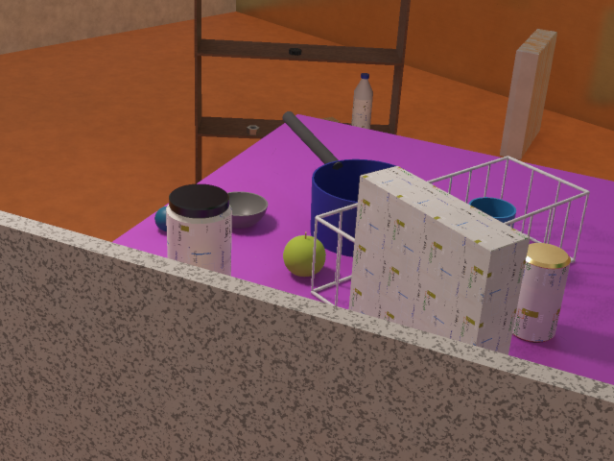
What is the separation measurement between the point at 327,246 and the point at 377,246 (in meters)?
0.441

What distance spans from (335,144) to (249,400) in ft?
3.691

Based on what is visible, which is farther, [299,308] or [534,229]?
[534,229]

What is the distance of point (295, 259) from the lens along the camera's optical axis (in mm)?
1297

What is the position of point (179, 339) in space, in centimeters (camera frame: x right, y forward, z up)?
(-10.2, 72.6, -8.7)

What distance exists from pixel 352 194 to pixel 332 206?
0.157 metres

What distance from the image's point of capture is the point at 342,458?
0.704 meters

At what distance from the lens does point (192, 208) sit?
1.175m

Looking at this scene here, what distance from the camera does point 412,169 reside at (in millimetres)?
1706

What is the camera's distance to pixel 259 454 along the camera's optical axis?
0.741 metres

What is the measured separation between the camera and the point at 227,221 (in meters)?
1.206

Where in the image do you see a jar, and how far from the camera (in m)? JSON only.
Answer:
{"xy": [200, 227], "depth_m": 1.182}

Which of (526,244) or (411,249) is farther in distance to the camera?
(411,249)

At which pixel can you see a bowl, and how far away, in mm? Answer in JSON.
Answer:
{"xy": [247, 207], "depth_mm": 1495}

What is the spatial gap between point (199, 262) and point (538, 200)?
701mm

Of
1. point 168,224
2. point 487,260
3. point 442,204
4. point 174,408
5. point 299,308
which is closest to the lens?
point 299,308

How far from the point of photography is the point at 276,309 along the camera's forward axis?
2.201 ft

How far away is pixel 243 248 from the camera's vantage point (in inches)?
55.02

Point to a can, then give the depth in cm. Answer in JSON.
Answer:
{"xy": [541, 293], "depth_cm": 116.4}

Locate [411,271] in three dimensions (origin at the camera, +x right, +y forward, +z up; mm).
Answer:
(108, 927, -42)
